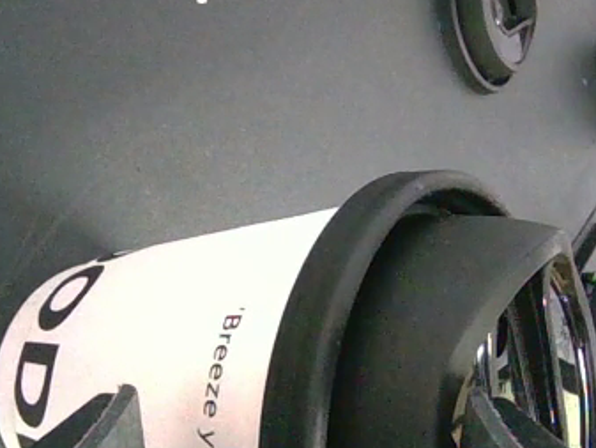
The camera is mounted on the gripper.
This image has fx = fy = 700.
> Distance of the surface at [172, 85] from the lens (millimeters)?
Depth: 218mm.
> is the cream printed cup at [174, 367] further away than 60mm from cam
yes
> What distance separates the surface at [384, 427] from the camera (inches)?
Somewhere near 3.5in.
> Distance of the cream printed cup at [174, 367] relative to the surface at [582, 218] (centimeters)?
Roughly 46.8cm.
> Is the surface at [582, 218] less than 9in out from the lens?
no
